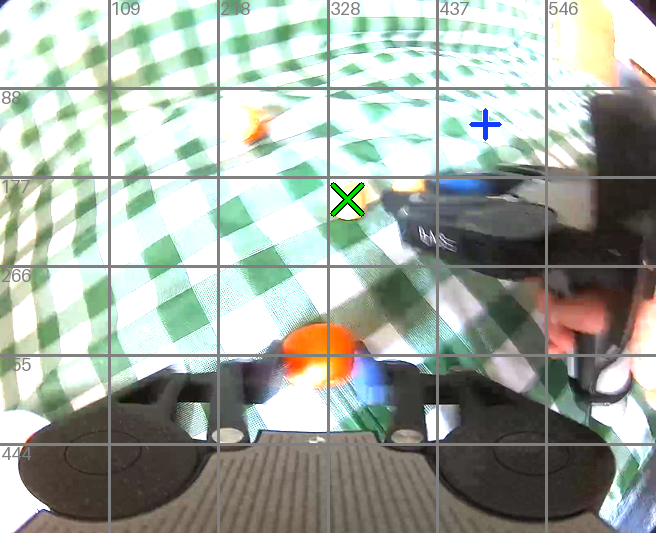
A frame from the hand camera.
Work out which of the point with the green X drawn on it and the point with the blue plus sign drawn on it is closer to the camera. The point with the green X drawn on it
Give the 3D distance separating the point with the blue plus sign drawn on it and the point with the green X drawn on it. 8.4 inches
